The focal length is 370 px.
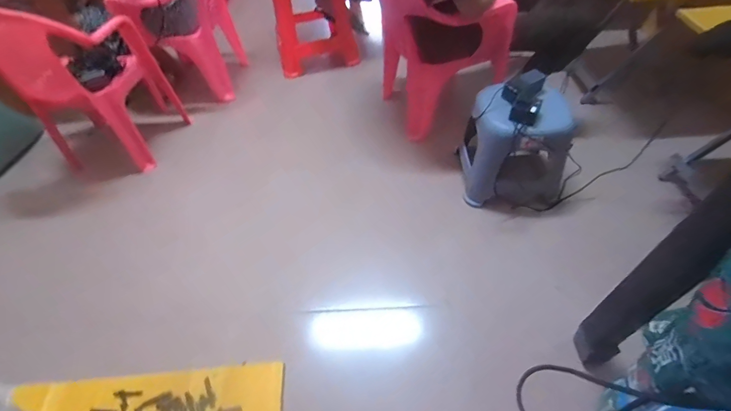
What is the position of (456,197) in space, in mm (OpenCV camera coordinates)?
(341, -31, 1368)

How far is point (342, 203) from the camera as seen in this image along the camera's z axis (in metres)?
1.474

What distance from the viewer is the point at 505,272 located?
4.449ft

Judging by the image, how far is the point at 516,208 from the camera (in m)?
1.210

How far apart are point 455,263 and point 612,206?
562mm

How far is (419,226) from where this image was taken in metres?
1.433

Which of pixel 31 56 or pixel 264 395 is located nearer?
pixel 264 395

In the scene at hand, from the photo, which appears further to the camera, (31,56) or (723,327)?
(31,56)

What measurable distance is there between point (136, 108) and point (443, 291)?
1572 millimetres

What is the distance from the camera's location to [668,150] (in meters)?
1.275

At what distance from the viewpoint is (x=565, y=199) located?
4.153ft

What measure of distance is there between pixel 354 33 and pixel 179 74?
927 millimetres

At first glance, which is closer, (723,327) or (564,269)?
(723,327)

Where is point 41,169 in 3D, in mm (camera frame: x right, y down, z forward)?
(-1264, -141, 1428)

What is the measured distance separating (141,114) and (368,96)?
43.39 inches

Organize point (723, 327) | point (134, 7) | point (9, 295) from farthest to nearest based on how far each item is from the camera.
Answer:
point (134, 7) > point (9, 295) > point (723, 327)

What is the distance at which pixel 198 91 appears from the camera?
1949 millimetres

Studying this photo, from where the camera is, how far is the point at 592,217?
1.258 metres

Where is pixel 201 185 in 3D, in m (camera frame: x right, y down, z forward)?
(-0.674, -0.083, 1.505)

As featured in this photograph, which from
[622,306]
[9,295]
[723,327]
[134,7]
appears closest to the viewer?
[723,327]

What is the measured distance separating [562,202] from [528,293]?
347 millimetres

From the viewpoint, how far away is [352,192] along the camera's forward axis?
4.802ft

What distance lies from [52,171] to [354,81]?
1383 mm
